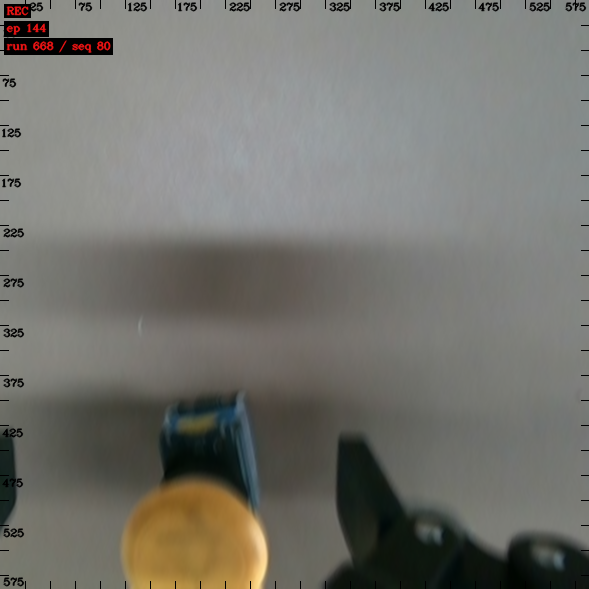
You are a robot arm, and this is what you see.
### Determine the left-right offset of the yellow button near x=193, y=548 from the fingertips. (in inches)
right: 0.2

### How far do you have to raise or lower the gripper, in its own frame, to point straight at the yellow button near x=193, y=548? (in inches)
down: 0.5

